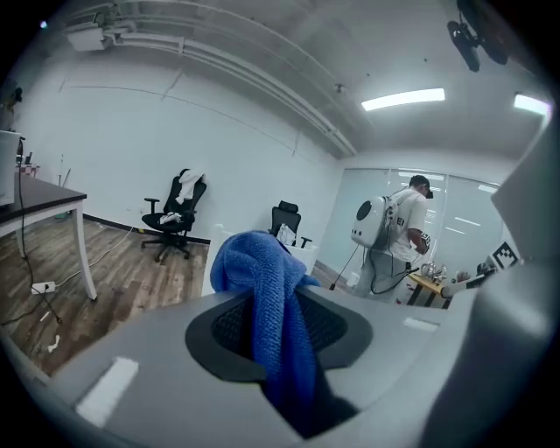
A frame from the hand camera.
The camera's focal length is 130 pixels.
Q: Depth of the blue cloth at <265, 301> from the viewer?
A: I'd say 78 millimeters.
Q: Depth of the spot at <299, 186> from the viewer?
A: I'd say 2697 millimeters.
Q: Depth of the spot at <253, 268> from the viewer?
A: I'd say 94 millimeters.
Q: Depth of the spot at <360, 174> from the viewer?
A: I'd say 2541 millimeters.
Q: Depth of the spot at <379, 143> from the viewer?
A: I'd say 2191 millimeters.
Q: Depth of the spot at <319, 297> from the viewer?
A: I'd say 80 millimeters.
